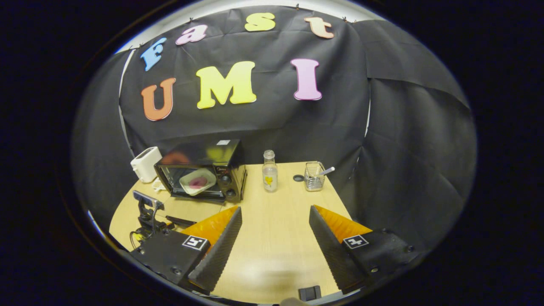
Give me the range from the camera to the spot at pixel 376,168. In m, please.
The camera is 0.647 meters from the spot at pixel 376,168.
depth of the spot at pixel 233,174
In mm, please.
Somewhere near 401 millimeters.
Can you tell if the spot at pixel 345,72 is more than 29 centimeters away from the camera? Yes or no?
yes
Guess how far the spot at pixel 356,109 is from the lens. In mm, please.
Around 636 millimeters.
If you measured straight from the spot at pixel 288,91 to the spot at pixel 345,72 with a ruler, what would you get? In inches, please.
Close to 14.2 inches.
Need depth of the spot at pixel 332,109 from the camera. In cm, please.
Its depth is about 64.4 centimeters.
